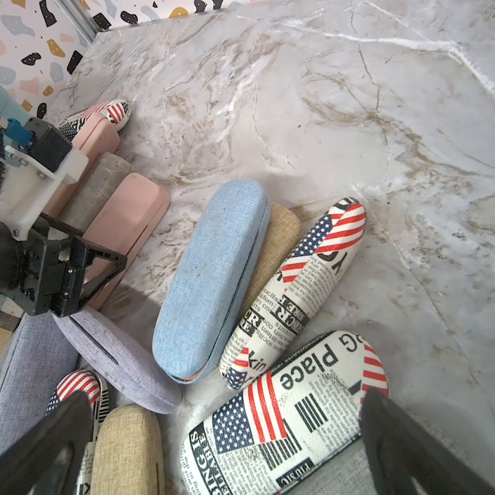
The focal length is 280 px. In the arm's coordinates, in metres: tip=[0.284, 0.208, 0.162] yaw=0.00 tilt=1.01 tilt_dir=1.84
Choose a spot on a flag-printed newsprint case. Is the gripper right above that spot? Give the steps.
Flag-printed newsprint case: at (287, 421)
Spot straight below the gripper: (291, 405)
Error right in the picture ≈ -0.004 m
Error up in the picture ≈ -0.009 m
Picture right, in the arm's axes = (cos(yaw), sin(yaw)) = (cos(0.00), sin(0.00)) = (1.000, 0.000)
Picture up, in the arm's axes = (-sin(yaw), cos(yaw)) = (0.000, 1.000)
Move = error right × picture right + error up × picture up = -0.004 × (1.000, 0.000) + (-0.009) × (0.000, 1.000) = (-0.004, -0.009) m
Target = tip + move = (0.284, 0.208) + (-0.004, -0.009) = (0.280, 0.199) m
Distance to move = √((-0.004)² + (-0.009)²) = 0.010 m
Lined up (within 0.02 m)? 0.010 < 0.02, so yes
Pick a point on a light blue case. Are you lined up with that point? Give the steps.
Light blue case: at (194, 327)
Spot straight below the gripper: (291, 405)
Error right in the picture ≈ -0.058 m
Error up in the picture ≈ 0.045 m
Picture right, in the arm's axes = (cos(yaw), sin(yaw)) = (cos(0.00), sin(0.00)) = (1.000, 0.000)
Picture up, in the arm's axes = (-sin(yaw), cos(yaw)) = (0.000, 1.000)
Move = error right × picture right + error up × picture up = -0.058 × (1.000, 0.000) + 0.045 × (0.000, 1.000) = (-0.058, 0.045) m
Target = tip + move = (0.284, 0.208) + (-0.058, 0.045) = (0.226, 0.253) m
Distance to move = √((-0.058)² + 0.045²) = 0.073 m
Lined up (within 0.02 m)? 0.073 ≥ 0.02, so no
